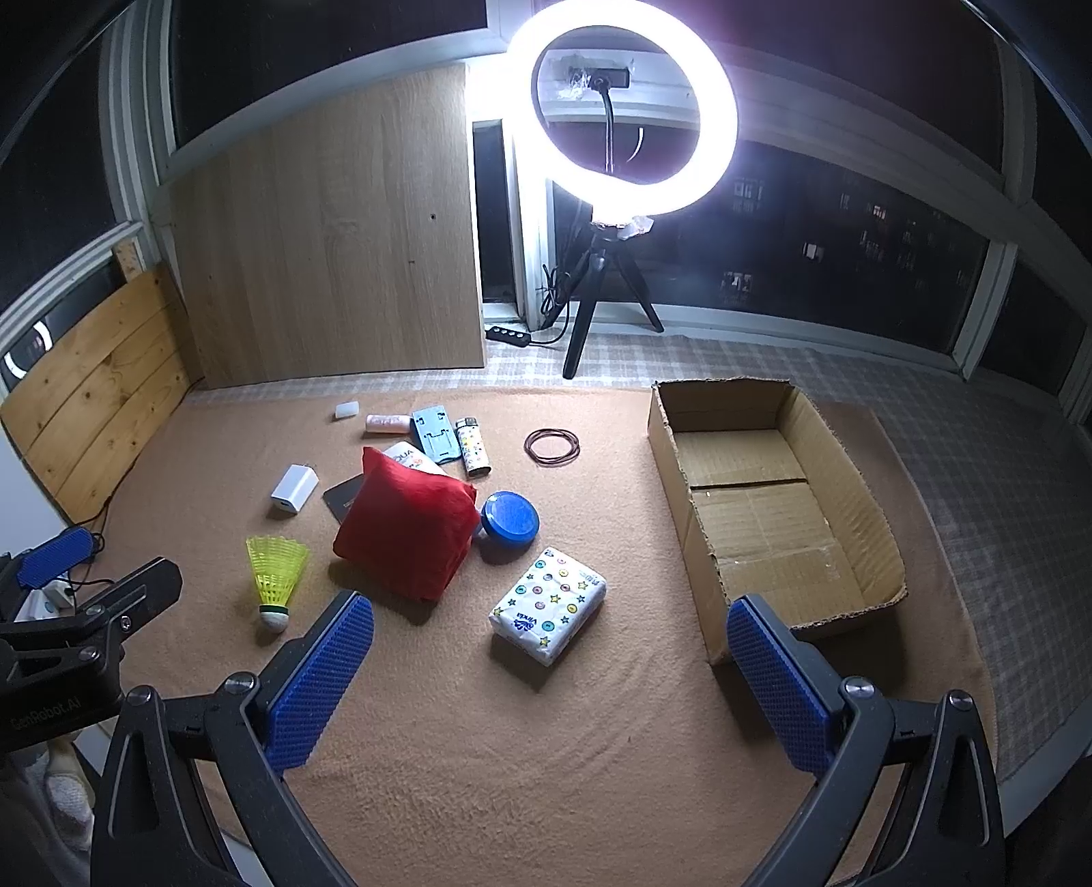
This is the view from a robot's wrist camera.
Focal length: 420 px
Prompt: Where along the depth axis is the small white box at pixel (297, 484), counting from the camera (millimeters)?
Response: 381 millimeters

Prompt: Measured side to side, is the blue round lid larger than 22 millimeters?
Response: yes

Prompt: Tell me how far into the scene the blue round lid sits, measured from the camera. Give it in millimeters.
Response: 343 millimeters

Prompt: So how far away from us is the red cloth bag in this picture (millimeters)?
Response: 301 millimeters

